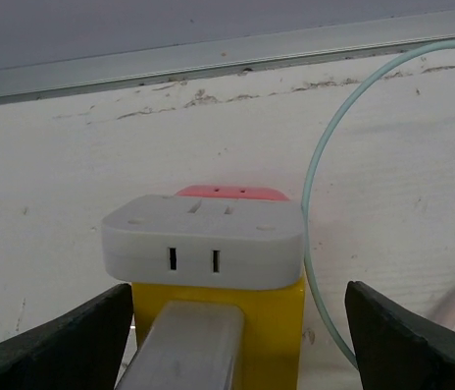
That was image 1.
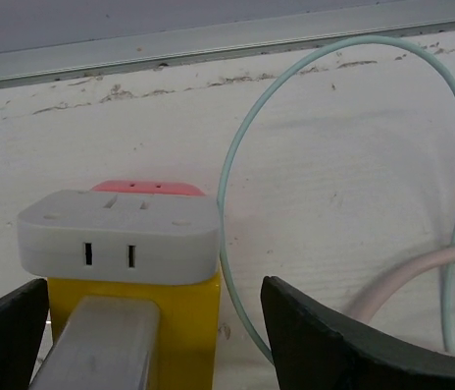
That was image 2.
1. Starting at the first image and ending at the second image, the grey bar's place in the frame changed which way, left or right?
Left
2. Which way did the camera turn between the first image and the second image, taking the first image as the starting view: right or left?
Right
